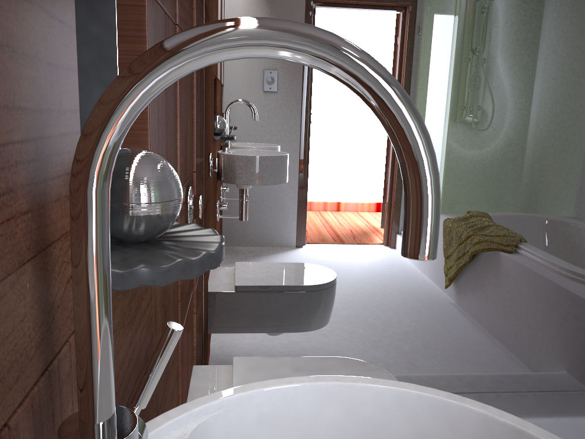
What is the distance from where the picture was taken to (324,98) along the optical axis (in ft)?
5.40

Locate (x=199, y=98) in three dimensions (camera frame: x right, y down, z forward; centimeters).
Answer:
(-26, -33, 144)

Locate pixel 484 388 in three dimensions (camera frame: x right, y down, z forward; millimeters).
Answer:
(703, 618, 1921)

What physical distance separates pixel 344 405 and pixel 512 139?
147cm

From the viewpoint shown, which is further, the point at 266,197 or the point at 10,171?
the point at 266,197

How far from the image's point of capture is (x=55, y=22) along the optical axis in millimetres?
345

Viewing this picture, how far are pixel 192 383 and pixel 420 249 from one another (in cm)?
122

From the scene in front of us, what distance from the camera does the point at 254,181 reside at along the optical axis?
168 centimetres

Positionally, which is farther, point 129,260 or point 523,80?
point 523,80

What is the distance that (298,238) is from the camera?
1.73 m

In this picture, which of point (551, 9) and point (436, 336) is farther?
point (436, 336)

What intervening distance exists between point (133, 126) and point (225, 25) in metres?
0.51

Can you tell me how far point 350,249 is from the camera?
1757 millimetres

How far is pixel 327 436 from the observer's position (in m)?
0.52

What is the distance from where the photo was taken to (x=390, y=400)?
504mm

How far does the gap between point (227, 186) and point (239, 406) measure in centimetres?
123

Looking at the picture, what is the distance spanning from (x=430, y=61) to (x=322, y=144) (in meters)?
0.43

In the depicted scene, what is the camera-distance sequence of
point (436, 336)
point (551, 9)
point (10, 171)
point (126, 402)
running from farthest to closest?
point (436, 336) → point (551, 9) → point (126, 402) → point (10, 171)

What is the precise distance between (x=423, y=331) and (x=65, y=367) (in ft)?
5.33

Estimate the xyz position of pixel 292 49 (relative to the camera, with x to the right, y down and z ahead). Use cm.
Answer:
(0, -8, 25)

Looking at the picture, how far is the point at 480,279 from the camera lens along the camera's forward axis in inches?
72.0

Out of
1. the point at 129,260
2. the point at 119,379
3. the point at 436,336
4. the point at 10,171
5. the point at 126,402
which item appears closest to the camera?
the point at 10,171

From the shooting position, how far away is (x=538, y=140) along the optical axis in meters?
1.74
